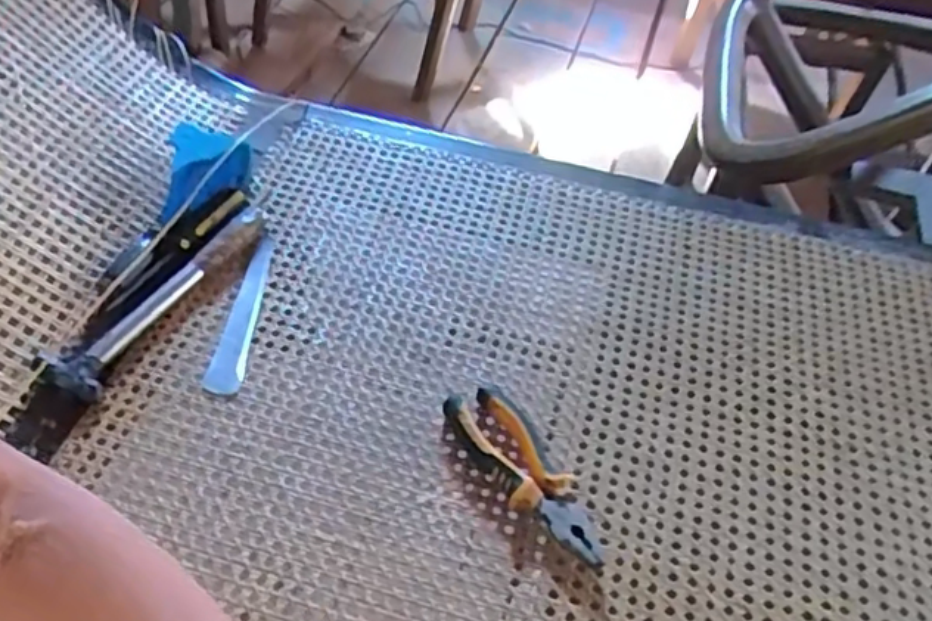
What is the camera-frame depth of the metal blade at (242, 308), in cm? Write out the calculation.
Opposite edges: (273, 240), (210, 393)
Real size across the line of sight ≈ 13.9 cm
Apparent size = √((273 - 210)² + (393 - 240)²) = 165 px
Focal length ≈ 840 px
Depth = focal length · real size / apparent size = 840 · 13.9 / 165 = 70.8 cm
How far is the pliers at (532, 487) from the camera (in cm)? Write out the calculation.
Opposite edges: (457, 394), (597, 567)
Real size across the line of sight ≈ 16.2 cm
Apparent size = √((597 - 457)² + (567 - 394)²) = 223 px
Depth = focal length · real size / apparent size = 840 · 16.2 / 223 = 61.0 cm
